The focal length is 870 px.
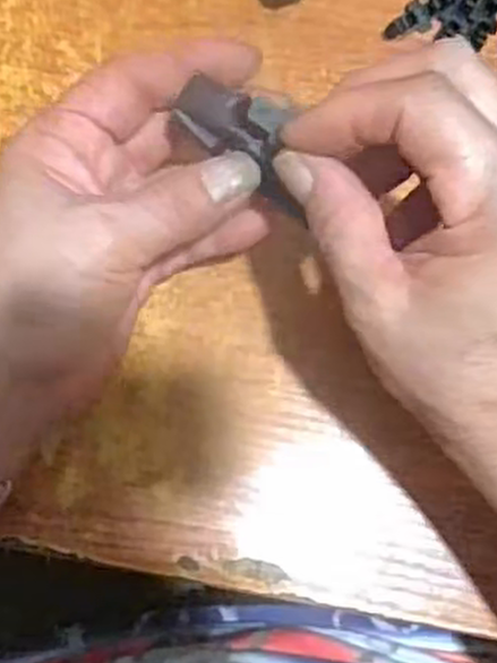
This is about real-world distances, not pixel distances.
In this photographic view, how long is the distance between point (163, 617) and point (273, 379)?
155 mm

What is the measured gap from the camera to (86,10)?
15.25 inches

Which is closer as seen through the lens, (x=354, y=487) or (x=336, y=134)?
(x=336, y=134)

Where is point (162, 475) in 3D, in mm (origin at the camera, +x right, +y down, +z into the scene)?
(-35, 60, 358)

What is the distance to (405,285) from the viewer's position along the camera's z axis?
257 millimetres

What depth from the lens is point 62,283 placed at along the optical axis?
0.273 metres

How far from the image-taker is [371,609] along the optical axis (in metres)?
0.347

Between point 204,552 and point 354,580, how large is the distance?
0.203 ft

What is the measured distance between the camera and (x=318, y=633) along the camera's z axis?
1.378 ft

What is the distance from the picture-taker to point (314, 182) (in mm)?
276

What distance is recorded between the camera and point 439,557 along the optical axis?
35.5 cm

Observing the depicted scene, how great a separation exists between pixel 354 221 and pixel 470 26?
0.549ft

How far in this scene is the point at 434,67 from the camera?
264mm

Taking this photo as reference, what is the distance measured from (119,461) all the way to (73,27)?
18.9 centimetres

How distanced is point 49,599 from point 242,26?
0.969 ft

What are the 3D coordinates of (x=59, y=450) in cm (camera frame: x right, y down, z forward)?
(-7.7, 4.9, 35.5)

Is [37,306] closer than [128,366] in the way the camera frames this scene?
Yes

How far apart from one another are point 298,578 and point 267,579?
0.012 metres

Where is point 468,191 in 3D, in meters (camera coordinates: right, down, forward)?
(0.060, -0.038, 0.242)

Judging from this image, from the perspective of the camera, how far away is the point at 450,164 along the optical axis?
0.243 metres

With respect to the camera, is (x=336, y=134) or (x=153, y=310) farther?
(x=153, y=310)
